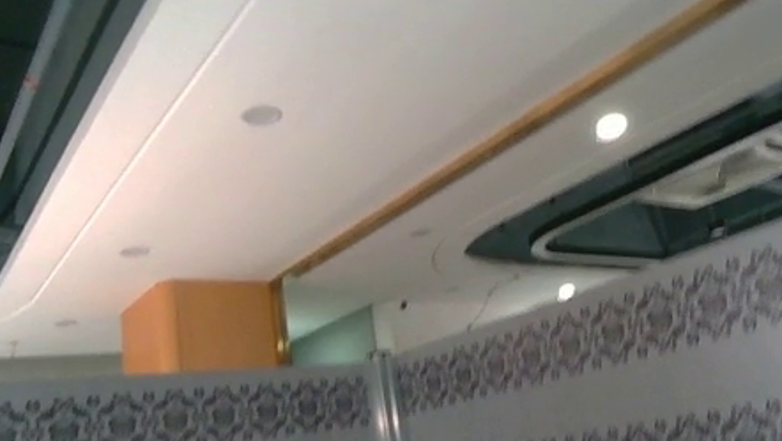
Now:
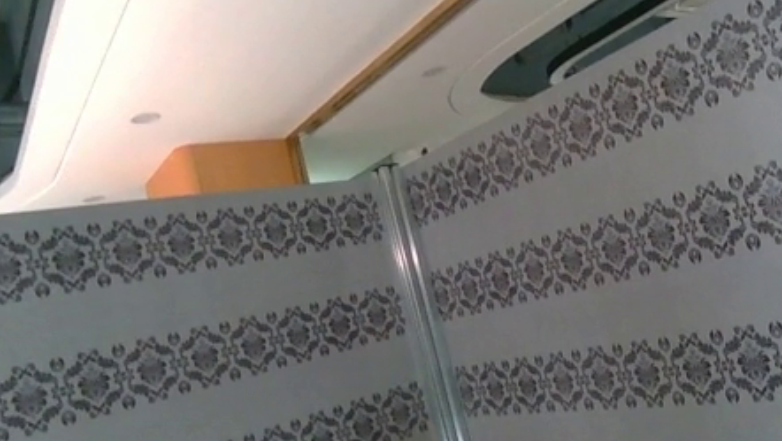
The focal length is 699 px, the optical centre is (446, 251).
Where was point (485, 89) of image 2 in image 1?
[469, 251]
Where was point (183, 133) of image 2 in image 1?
[168, 268]
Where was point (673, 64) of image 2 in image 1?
[658, 300]
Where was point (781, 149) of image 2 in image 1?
[755, 394]
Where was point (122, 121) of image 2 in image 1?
[111, 252]
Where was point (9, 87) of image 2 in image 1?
[4, 210]
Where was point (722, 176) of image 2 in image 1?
[701, 410]
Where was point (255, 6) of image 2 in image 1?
[260, 161]
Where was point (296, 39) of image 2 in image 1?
[293, 193]
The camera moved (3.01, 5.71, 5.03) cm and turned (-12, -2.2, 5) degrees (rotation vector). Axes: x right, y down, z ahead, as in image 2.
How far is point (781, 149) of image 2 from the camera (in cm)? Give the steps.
Same point in image 1: (755, 394)
Lens distortion: small
Corrected for the turn = (755, 394) rotated by (12, 2.2, -5) degrees = (787, 219)
Disparity in y = 219 − 149 = 70 px
Pixels from centre = 219 − 251 = -32 px
Depth = (focal length × move down − pixels from centre × move ahead) / disparity = (699 × 5.71 − (-32) × 5.03) / 70 = (3991.29 − (-160.96)) / 70 = 4152.25 / 70 = 59.3 cm
